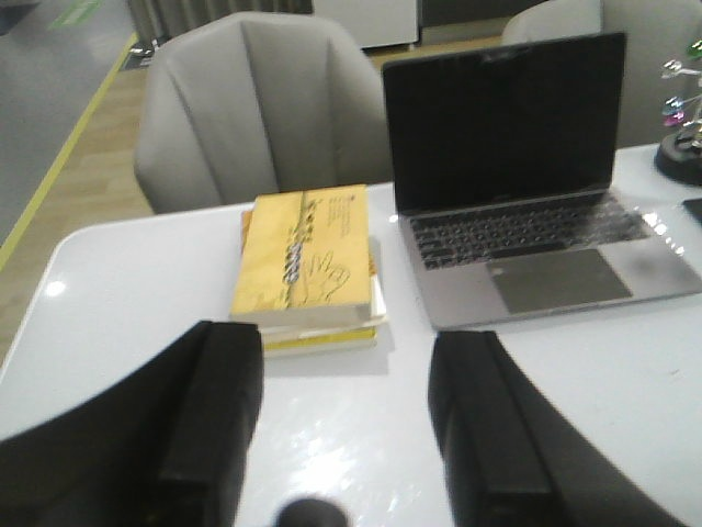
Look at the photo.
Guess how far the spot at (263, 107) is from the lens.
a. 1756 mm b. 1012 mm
b. 1012 mm

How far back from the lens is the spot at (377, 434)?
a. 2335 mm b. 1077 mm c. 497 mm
c. 497 mm

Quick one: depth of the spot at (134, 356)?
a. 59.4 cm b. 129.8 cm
a. 59.4 cm

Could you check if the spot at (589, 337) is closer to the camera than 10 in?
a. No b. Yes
a. No

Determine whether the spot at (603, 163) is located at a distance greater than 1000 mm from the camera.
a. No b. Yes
a. No

